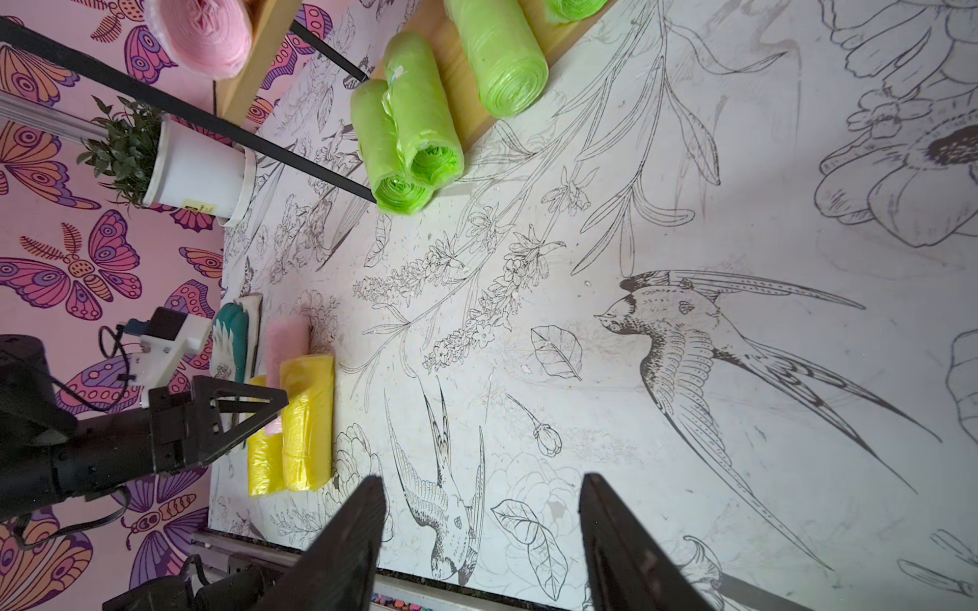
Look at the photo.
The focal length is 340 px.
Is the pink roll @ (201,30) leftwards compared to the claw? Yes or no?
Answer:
yes
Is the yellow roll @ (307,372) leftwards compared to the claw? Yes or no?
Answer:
yes
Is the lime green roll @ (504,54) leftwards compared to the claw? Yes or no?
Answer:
no
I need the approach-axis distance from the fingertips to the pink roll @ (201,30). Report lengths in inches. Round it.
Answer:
Close to 7 inches.
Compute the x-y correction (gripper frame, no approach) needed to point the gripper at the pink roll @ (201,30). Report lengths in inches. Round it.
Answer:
Move 7 inches left and 5 inches up.
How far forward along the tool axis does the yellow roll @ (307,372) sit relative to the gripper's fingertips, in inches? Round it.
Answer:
About 10 inches along the axis.
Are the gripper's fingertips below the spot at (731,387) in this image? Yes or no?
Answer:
Yes.
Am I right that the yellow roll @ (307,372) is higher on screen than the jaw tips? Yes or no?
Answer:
Yes.
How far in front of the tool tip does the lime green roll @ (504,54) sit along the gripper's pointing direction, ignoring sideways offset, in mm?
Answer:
I'd say 235 millimetres.
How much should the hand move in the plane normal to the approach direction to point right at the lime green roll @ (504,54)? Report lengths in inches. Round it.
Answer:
It's 1 inch right and 5 inches up.
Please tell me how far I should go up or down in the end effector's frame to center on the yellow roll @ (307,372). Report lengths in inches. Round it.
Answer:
Shift 6 inches down.
